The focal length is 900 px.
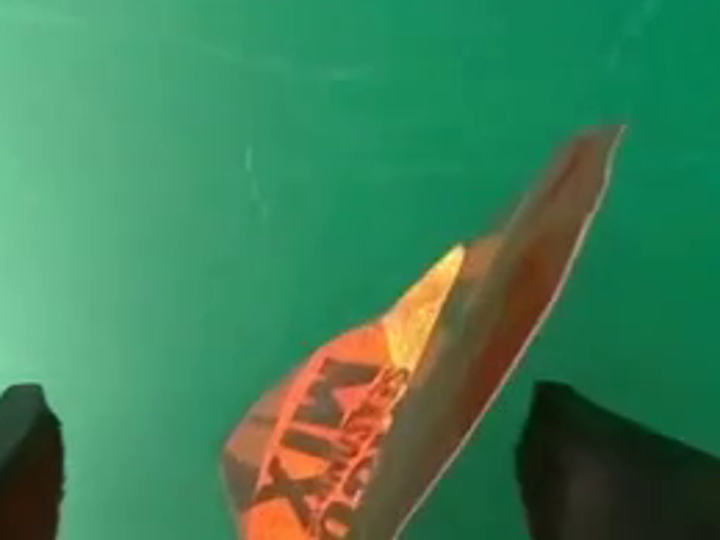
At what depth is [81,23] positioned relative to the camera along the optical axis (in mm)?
218

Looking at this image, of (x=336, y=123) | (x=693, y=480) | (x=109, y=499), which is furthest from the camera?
(x=336, y=123)

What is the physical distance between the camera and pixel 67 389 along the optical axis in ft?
0.67

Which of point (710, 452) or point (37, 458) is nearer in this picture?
point (37, 458)

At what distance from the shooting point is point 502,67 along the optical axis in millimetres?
236

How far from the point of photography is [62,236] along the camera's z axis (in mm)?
209

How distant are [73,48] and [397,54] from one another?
8.2 cm

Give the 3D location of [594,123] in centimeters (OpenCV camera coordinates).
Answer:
(5.7, -3.7, 23.8)

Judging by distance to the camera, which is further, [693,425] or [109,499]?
[693,425]

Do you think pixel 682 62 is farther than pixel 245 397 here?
Yes

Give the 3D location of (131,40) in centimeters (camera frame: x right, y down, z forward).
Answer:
(-5.8, -5.8, 22.0)

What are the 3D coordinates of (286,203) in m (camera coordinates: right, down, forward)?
(-0.019, -0.016, 0.220)

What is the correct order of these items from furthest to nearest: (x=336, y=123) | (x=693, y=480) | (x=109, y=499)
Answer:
(x=336, y=123), (x=109, y=499), (x=693, y=480)

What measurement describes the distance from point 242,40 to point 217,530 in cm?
12.0

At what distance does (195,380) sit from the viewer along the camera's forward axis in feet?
0.69

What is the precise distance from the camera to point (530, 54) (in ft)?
0.78

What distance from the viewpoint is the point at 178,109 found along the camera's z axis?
21.9 centimetres

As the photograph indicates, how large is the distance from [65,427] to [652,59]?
17.3 centimetres

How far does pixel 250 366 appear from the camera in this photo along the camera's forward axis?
212 mm

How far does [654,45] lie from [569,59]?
0.90 inches

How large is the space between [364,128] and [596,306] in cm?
7.1

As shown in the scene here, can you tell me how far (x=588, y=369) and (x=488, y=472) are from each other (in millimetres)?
35

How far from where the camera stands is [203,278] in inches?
8.40
